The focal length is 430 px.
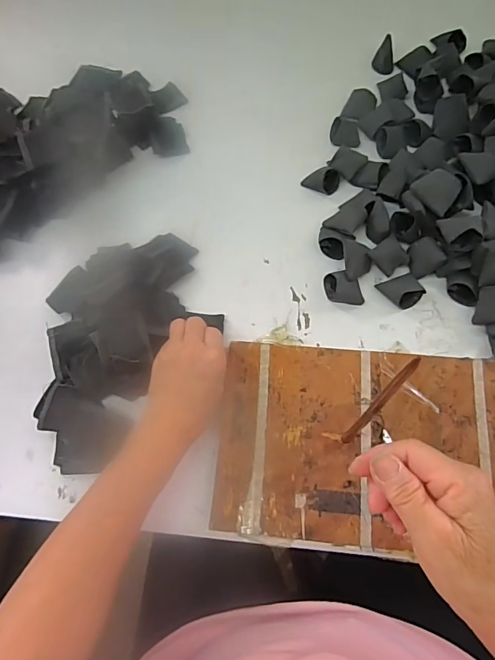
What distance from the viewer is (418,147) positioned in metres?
0.528

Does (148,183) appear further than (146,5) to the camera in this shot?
No

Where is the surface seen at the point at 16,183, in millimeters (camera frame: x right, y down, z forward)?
(-265, -168, 490)

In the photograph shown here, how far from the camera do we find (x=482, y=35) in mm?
610

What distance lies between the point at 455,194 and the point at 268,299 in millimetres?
224

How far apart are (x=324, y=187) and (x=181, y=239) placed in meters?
0.182

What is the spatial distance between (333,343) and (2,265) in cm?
39.6

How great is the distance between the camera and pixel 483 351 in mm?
435

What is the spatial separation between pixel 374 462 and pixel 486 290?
26.8 cm

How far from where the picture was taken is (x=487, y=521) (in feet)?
0.758

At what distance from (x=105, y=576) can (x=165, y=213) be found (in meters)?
0.385

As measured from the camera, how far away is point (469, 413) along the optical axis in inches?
16.08

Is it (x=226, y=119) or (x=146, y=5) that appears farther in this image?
(x=146, y=5)

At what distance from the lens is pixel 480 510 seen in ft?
0.762

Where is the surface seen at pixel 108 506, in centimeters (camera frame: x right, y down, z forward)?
(-10.8, 13.6, 33.4)

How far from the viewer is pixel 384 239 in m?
0.473

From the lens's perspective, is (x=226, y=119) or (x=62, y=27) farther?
(x=62, y=27)

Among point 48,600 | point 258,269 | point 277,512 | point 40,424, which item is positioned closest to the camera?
point 48,600

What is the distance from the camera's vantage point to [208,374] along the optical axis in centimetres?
38.8

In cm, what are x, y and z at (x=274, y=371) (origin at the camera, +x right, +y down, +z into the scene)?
(2.7, 4.2, 43.3)

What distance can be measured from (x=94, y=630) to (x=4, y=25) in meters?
0.894

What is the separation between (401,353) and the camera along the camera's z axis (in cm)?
43.6

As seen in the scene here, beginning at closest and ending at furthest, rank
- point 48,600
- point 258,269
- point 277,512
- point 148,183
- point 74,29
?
1. point 48,600
2. point 277,512
3. point 258,269
4. point 148,183
5. point 74,29
